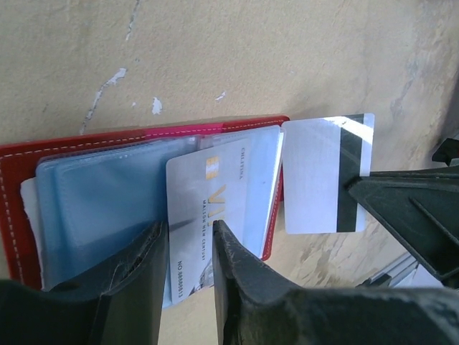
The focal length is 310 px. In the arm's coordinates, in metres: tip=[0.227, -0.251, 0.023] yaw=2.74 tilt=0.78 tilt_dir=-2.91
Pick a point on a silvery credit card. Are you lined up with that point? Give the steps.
Silvery credit card: at (206, 172)
Spot straight below the gripper: (180, 221)
Error right in the image ≈ 0.016 m
Error up in the image ≈ 0.022 m
Image right, in the arm's axes = (cos(yaw), sin(yaw)) = (cos(2.74), sin(2.74)) = (-0.920, 0.391)
Image up, in the arm's axes = (-sin(yaw), cos(yaw)) = (-0.391, -0.920)
Move = error right * image right + error up * image up = 0.016 * (-0.920, 0.391) + 0.022 * (-0.391, -0.920) = (-0.023, -0.014) m
Target = tip + move = (0.227, -0.251) + (-0.023, -0.014) = (0.204, -0.265) m
Distance to move = sqrt((-0.023)^2 + (-0.014)^2) = 0.027 m
Lined up (within 0.02 m)? 0.027 >= 0.02, so no
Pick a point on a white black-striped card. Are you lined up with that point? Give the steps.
White black-striped card: at (328, 141)
Spot straight below the gripper: (180, 221)
Error right in the image ≈ 0.100 m
Error up in the image ≈ 0.026 m
Image right, in the arm's axes = (cos(yaw), sin(yaw)) = (cos(2.74), sin(2.74)) = (-0.920, 0.391)
Image up, in the arm's axes = (-sin(yaw), cos(yaw)) = (-0.391, -0.920)
Move = error right * image right + error up * image up = 0.100 * (-0.920, 0.391) + 0.026 * (-0.391, -0.920) = (-0.102, 0.015) m
Target = tip + move = (0.227, -0.251) + (-0.102, 0.015) = (0.125, -0.236) m
Distance to move = sqrt((-0.102)^2 + 0.015^2) = 0.103 m
Lined up (within 0.02 m)? 0.103 >= 0.02, so no
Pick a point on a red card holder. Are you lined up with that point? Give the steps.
Red card holder: at (13, 158)
Spot straight below the gripper: (180, 221)
Error right in the image ≈ -0.062 m
Error up in the image ≈ 0.044 m
Image right, in the arm's axes = (cos(yaw), sin(yaw)) = (cos(2.74), sin(2.74)) = (-0.920, 0.391)
Image up, in the arm's axes = (-sin(yaw), cos(yaw)) = (-0.391, -0.920)
Move = error right * image right + error up * image up = -0.062 * (-0.920, 0.391) + 0.044 * (-0.391, -0.920) = (0.040, -0.065) m
Target = tip + move = (0.227, -0.251) + (0.040, -0.065) = (0.267, -0.316) m
Distance to move = sqrt(0.040^2 + (-0.065)^2) = 0.076 m
Lined up (within 0.02 m)? 0.076 >= 0.02, so no
